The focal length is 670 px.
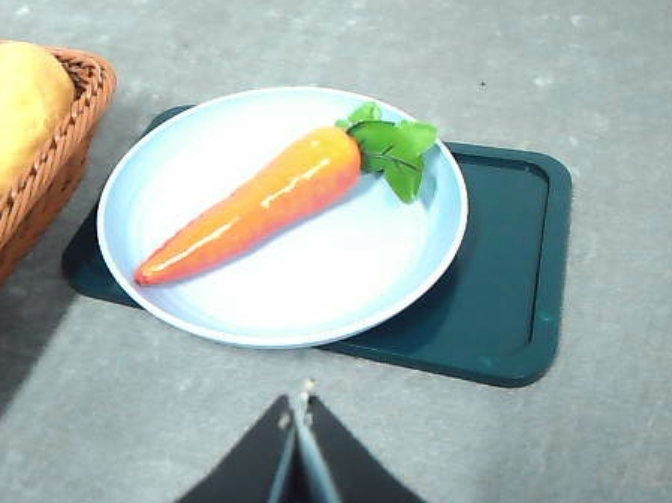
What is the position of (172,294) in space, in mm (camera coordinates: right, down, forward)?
(-84, 22, 343)

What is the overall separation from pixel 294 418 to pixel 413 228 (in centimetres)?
26.8

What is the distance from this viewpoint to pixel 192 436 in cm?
30.5

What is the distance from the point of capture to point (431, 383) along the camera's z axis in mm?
322

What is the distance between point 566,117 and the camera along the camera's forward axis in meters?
0.450

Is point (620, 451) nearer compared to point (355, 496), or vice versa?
point (355, 496)

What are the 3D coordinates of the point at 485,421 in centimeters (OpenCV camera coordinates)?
(6.8, 7.8, 30.9)

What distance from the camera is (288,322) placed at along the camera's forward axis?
0.336 meters

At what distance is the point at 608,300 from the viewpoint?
352 mm

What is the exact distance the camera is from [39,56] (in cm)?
37.0

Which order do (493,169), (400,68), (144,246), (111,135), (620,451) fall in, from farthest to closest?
1. (400,68)
2. (111,135)
3. (493,169)
4. (144,246)
5. (620,451)

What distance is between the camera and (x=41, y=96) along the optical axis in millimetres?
358

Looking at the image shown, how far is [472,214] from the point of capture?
0.388 metres

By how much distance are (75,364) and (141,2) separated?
0.351 meters

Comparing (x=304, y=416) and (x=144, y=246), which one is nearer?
(x=304, y=416)

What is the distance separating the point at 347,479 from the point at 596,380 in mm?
260

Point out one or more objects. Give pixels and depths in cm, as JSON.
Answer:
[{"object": "pale blue plate", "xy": [389, 270], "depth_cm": 35.6}, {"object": "dark tray", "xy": [509, 301], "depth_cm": 34.7}, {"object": "orange-red carrot", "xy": [256, 204], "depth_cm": 35.2}, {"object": "yellow-brown potato", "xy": [8, 111], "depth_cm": 34.8}]

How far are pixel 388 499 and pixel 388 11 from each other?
50.5 centimetres
